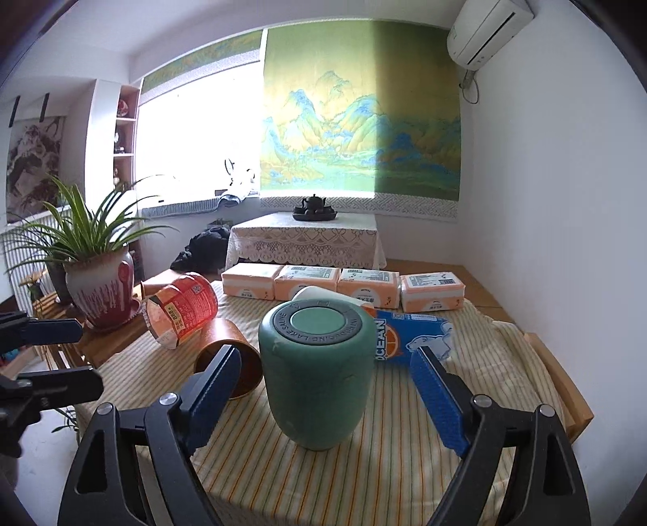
Depth estimate for the surface at (x=295, y=134), please. Round it. Use a full sentence.
Answer:
The range from the camera to the surface at (x=295, y=134) is 1.6 m.
how far away is the surface at (x=453, y=215) from the camera in this shot
Round it. Use a full sentence.
Answer:
The surface at (x=453, y=215) sits 1.6 m from the camera.
How far does the surface at (x=417, y=126) lie from the point of view of this shot? Round it. Use a full sentence.
Answer:
Seen from the camera, the surface at (x=417, y=126) lies at a depth of 1.4 m.
The surface at (x=152, y=110) farther than the surface at (x=264, y=260) by? Round it. Use a full sentence.
Answer:
The difference in camera distance, the surface at (x=152, y=110) minus the surface at (x=264, y=260), is 0.7 m.
Checking: how far is the striped tablecloth located at (x=364, y=465) from the surface at (x=394, y=150)? Round it. Use a full sentence.
Answer:
The distance separating the striped tablecloth located at (x=364, y=465) and the surface at (x=394, y=150) is roughly 1.8 m.
how far apart the surface at (x=453, y=215) and the surface at (x=264, y=260)
Round it. Use a full sentence.
Answer:
The direct distance between the surface at (x=453, y=215) and the surface at (x=264, y=260) works out to 1.3 m.
How far into the scene is the surface at (x=394, y=150), counting from the camera? Round it. Use a full sentence.
Answer:
The range from the camera to the surface at (x=394, y=150) is 1.5 m.
